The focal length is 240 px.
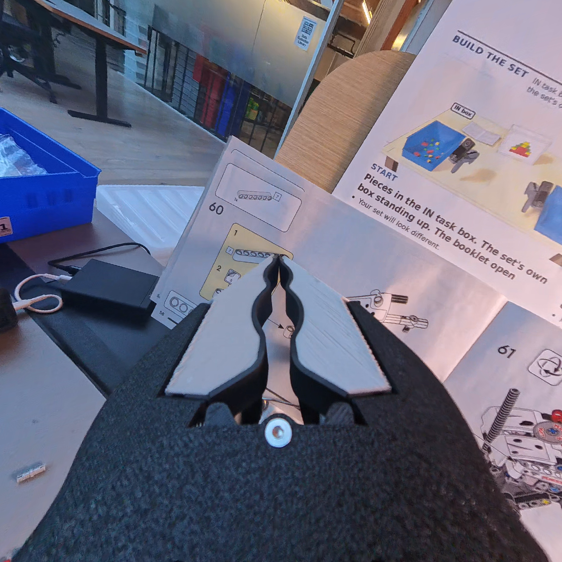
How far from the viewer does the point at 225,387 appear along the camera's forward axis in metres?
0.065

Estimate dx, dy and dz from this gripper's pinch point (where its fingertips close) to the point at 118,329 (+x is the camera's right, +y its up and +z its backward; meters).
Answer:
(-0.214, -0.078, -0.158)

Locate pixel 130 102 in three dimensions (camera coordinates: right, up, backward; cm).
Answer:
(-219.6, 260.6, -343.9)

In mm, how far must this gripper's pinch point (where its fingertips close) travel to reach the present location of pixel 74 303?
317

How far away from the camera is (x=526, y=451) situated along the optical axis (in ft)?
0.438

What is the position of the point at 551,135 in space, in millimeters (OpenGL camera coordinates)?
(144, 78, -126)

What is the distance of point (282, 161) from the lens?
15.4cm

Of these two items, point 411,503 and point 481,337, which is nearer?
point 411,503

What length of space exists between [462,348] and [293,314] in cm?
10.7

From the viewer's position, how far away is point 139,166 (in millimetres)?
2131

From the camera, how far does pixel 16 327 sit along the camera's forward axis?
0.870 feet

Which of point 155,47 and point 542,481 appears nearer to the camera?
point 542,481

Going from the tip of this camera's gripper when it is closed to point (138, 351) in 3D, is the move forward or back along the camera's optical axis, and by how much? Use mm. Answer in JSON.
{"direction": "forward", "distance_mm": 149}

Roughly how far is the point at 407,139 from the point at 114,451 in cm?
18.3

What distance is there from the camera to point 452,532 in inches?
1.54

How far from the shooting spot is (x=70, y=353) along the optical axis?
0.268m

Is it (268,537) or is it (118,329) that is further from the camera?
(118,329)

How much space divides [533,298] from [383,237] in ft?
0.288

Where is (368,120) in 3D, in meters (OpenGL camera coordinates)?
(0.053, 0.097, -0.142)

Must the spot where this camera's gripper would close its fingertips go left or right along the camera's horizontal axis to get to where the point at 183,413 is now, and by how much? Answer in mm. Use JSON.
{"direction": "left", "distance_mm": 24}

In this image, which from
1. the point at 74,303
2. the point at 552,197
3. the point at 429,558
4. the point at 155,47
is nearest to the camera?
the point at 429,558

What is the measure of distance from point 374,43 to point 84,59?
4.534 meters

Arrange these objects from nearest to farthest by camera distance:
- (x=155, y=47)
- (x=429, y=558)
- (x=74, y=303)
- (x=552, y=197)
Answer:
(x=429, y=558)
(x=552, y=197)
(x=74, y=303)
(x=155, y=47)

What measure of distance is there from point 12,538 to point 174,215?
977 mm

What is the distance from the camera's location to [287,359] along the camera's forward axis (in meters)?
0.148

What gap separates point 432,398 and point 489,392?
115mm

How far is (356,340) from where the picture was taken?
79mm
